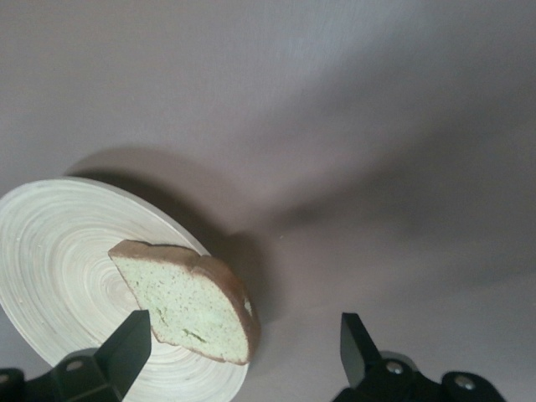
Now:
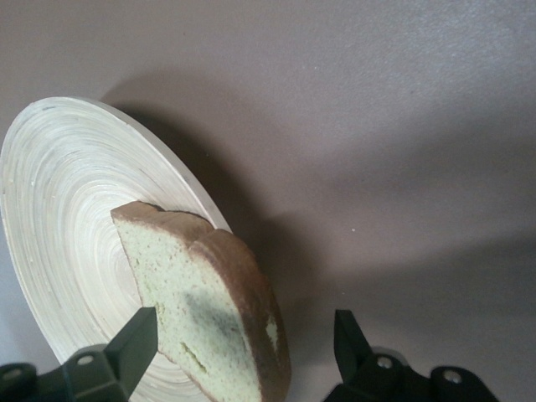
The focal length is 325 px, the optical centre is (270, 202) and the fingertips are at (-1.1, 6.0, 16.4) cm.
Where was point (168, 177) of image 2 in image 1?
[158, 226]
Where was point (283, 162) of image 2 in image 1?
[233, 203]
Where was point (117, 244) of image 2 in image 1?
[107, 272]
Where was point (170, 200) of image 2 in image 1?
[157, 238]
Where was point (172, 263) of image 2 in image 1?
[175, 281]
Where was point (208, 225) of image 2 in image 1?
[195, 254]
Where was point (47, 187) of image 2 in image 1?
[33, 239]
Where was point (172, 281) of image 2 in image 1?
[175, 292]
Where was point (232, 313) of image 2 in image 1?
[224, 302]
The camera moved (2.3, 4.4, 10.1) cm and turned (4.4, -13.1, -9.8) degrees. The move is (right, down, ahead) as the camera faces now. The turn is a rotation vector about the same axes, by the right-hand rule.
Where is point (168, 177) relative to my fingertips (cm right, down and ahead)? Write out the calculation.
Match in image 1: (158, 226)
Lens distortion: small
Corrected for the turn = (158, 226) rotated by (-4.4, 13.1, 9.8) degrees = (231, 237)
Disparity in x = 231 - 168 = 63 px
Pixels from centre = 231 - 270 = -39 px
Depth = (focal length * move right - pixels from centre * move ahead) / disparity = (325 * 2.3 - (-39) * 10.1) / 63 = (747.5 - (-393.9)) / 63 = 1141.4 / 63 = 18.1 cm
Right of the camera = (x - centre x) * depth / focal length = (168 - 270) * 18.1 / 325 = -5.7 cm
Down from the camera = (y - centre y) * depth / focal length = (177 - 202) * 18.1 / 325 = -1.4 cm
From the fingertips = (right, down, depth) - fingertips = (-5.7, -1.4, 18.1) - (-1.1, 6.0, 16.4) = (-4.6, -7.4, 1.7) cm
Between the fingers? no
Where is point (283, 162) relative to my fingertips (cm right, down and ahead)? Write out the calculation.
Match in image 1: (233, 203)
Lens distortion: small
Corrected for the turn = (233, 203) rotated by (-4.4, 13.1, 9.8) degrees = (306, 228)
Disparity in y = 228 - 162 = 66 px
Pixels from centre = 228 - 202 = 26 px
Depth = (focal length * move down - pixels from centre * move ahead) / disparity = (325 * 4.4 - 26 * 10.1) / 66 = (1430 - 262.6) / 66 = 1167.4 / 66 = 17.7 cm
Right of the camera = (x - centre x) * depth / focal length = (283 - 270) * 17.7 / 325 = 0.7 cm
Down from the camera = (y - centre y) * depth / focal length = (162 - 202) * 17.7 / 325 = -2.2 cm
From the fingertips = (right, down, depth) - fingertips = (0.7, -2.2, 17.7) - (-1.1, 6.0, 16.4) = (1.8, -8.2, 1.3) cm
Between the fingers? no
